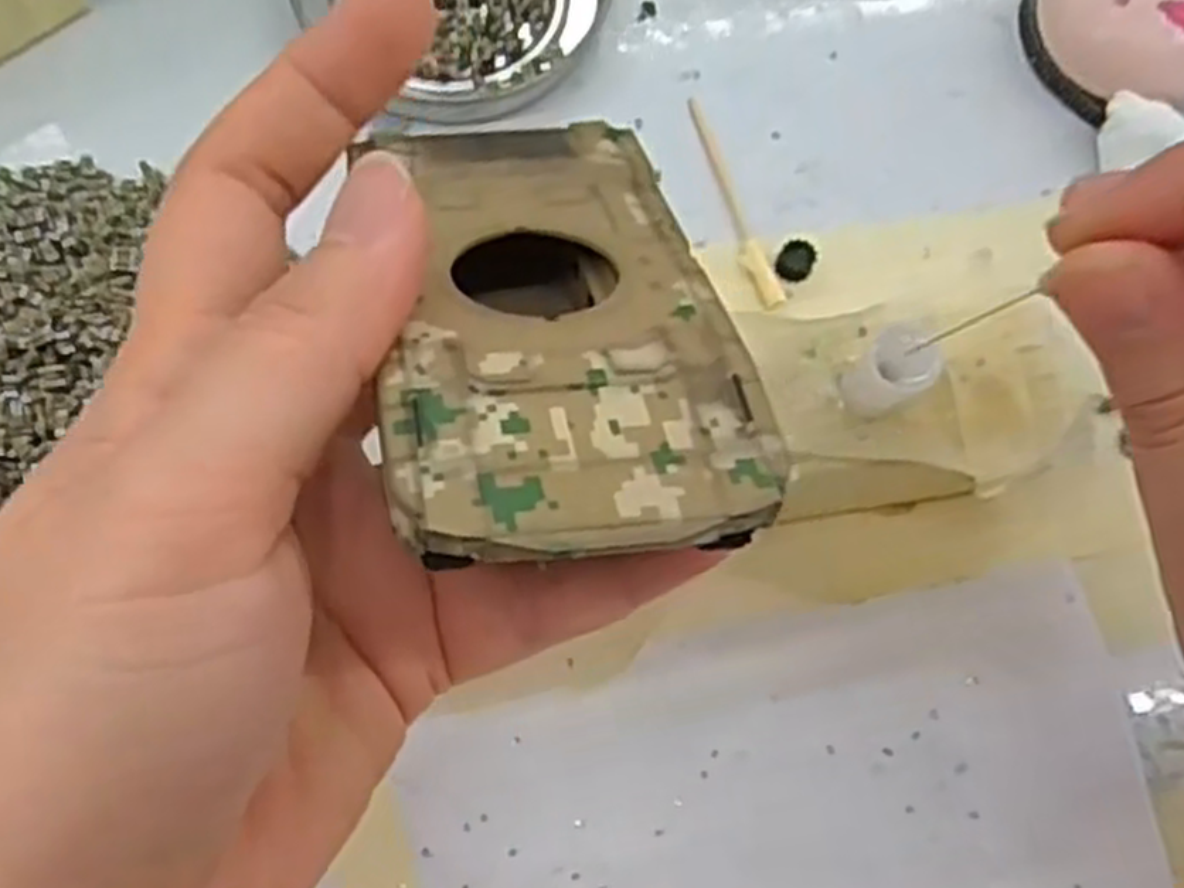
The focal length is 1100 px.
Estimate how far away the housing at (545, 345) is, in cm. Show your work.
Edges: (571, 124), (571, 559)
Physical size ≈ 6.3 cm
Size in pixels = 559 - 124 = 435 px
Depth = focal length * physical size / size in pixels = 1100 * 6.3 / 435 = 15.9 cm
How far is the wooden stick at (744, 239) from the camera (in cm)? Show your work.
Edges: (687, 102), (781, 307)
Physical size ≈ 5.4 cm
Size in pixels = sqrt((781 - 687)^2 + (307 - 102)^2) = 226 px
Depth = focal length * physical size / size in pixels = 1100 * 5.4 / 226 = 26.3 cm
